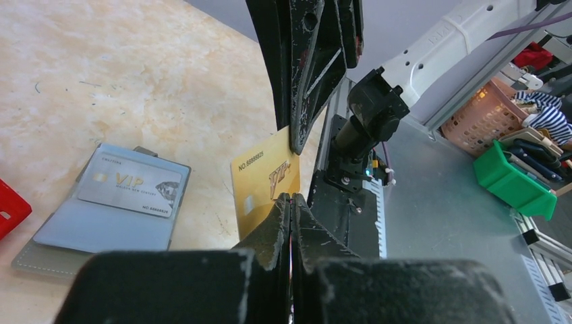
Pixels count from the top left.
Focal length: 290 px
The camera's distance to the point at 27,190 comes out to 27 cm.
As the crow flies, the point at 128,159 to the point at 17,18 is 29 cm.
The point at 17,18 appears at a camera distance of 39 cm.
From the lens, the point at 220,100 is about 48 cm away.
